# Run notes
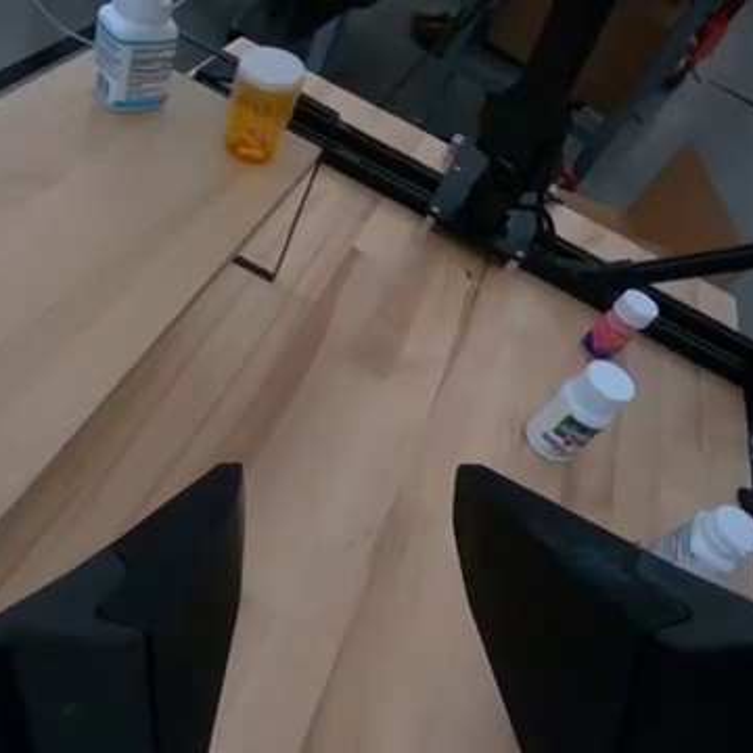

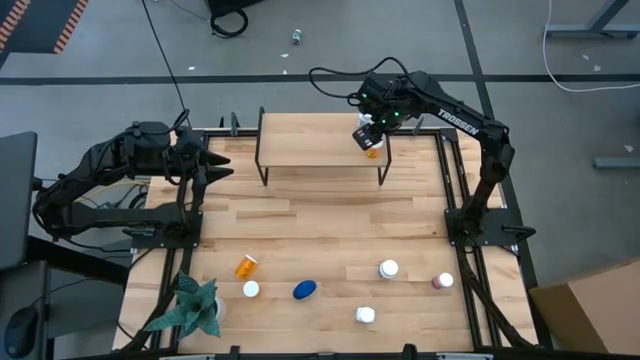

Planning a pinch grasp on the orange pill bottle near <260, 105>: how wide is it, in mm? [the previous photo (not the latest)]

42

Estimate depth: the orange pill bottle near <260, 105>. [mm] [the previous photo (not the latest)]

453

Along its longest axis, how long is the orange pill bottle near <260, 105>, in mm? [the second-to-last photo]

77

